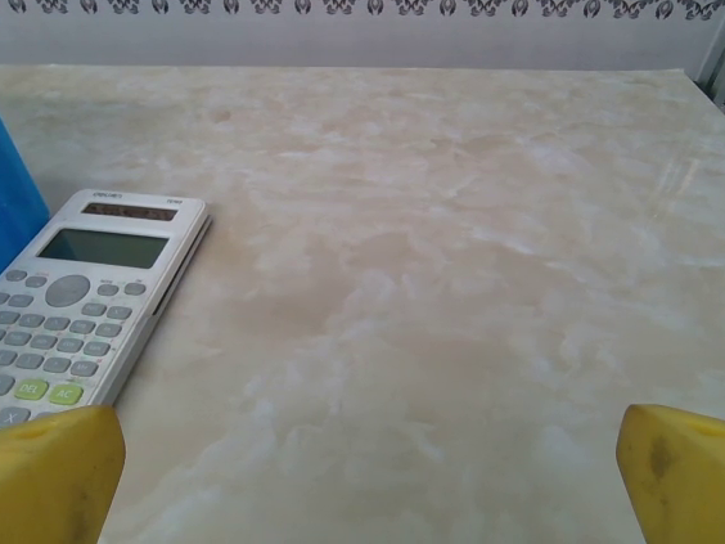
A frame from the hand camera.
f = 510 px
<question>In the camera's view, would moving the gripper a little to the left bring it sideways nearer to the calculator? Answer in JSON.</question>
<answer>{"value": "yes"}</answer>
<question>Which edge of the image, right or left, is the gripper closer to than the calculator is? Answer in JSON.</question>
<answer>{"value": "right"}</answer>
